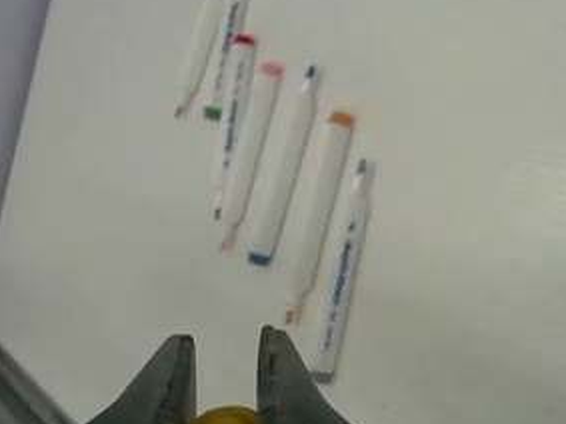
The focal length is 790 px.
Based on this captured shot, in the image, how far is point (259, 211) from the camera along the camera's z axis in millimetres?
449

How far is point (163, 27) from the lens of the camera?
22.05 inches

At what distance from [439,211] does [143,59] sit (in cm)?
30.0

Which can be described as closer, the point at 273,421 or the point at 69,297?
the point at 273,421

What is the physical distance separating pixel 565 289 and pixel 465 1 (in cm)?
14.0

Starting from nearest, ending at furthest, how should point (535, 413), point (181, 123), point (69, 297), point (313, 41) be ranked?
point (535, 413)
point (313, 41)
point (181, 123)
point (69, 297)

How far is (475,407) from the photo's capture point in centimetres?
32.3

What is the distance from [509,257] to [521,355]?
0.040m

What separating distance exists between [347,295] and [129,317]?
206 mm

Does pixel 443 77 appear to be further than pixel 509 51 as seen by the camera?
Yes

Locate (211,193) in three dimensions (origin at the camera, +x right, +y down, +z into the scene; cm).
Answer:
(-4.5, -1.1, 48.7)

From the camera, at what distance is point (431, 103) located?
1.207ft

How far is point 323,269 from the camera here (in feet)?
1.321

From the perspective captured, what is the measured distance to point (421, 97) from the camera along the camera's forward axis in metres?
0.373

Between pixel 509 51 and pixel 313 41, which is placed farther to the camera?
pixel 313 41

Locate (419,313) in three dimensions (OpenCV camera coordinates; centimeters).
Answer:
(6.0, 4.5, 35.3)

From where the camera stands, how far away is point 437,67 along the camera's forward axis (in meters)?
0.368

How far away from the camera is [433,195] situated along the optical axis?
35.8 centimetres

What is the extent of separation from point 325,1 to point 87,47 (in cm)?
28.2

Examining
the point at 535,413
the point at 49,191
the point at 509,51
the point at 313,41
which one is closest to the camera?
the point at 535,413

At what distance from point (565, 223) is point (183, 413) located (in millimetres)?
238

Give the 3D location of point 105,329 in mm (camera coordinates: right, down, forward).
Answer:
(-127, 84, 558)

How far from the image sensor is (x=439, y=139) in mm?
360
